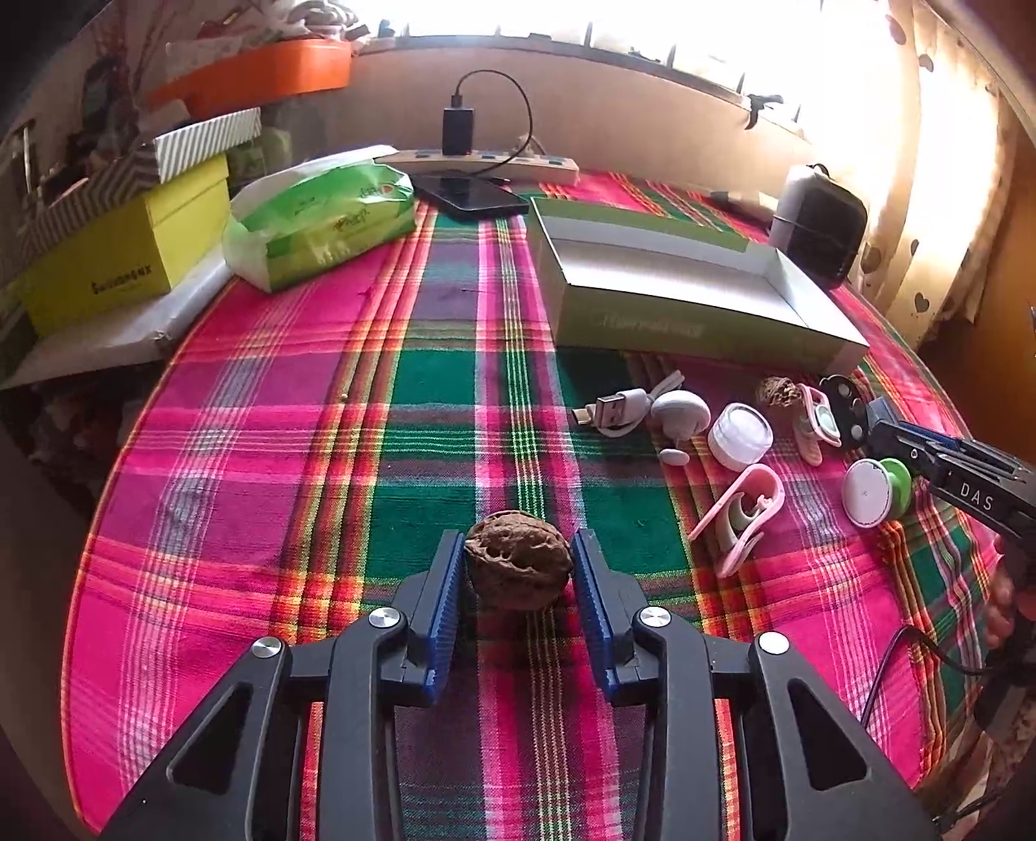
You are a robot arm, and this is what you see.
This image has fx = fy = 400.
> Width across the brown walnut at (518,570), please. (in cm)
About 2.9 cm across.
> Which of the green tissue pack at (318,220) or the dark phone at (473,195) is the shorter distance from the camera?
That would be the green tissue pack.
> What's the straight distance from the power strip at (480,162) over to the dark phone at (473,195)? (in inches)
The distance is about 4.8 in.
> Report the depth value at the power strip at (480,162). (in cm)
Roughly 39.6 cm from the viewpoint.
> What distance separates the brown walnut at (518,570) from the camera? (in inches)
About 4.1 in.
